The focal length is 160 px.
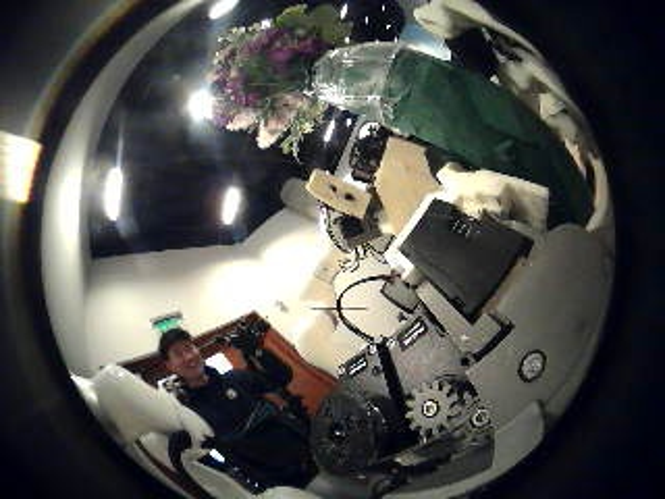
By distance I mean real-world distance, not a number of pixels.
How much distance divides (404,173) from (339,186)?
68 millimetres

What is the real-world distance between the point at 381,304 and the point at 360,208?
221.4 cm

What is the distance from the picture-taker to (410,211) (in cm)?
14.7

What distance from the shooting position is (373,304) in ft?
6.794

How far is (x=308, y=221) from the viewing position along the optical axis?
10.399ft

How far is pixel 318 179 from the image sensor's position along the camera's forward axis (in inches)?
5.58

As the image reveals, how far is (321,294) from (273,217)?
3.325m

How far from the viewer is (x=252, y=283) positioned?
2.184m

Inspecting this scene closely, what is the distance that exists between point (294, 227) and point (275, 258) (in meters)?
0.791

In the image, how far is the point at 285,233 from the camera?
2.991 m

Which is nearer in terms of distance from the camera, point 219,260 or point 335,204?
point 335,204

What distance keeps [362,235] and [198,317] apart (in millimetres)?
2088

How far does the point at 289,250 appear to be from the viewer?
270.7 cm

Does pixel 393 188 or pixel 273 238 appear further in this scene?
pixel 273 238

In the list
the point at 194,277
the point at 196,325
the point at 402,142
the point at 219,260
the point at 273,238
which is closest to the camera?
the point at 402,142

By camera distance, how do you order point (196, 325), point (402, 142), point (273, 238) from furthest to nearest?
point (273, 238), point (196, 325), point (402, 142)

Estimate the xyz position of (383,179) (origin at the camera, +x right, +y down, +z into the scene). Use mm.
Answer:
(57, -68, 151)

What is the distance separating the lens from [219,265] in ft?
7.252

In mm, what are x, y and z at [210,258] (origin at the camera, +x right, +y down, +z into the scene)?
(-1961, 220, 2249)

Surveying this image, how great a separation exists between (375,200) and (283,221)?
325.7 centimetres

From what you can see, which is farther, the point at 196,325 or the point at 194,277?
the point at 194,277

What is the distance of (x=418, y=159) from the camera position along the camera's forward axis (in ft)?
0.439

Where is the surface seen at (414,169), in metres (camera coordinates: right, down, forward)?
(0.088, -0.078, 0.138)
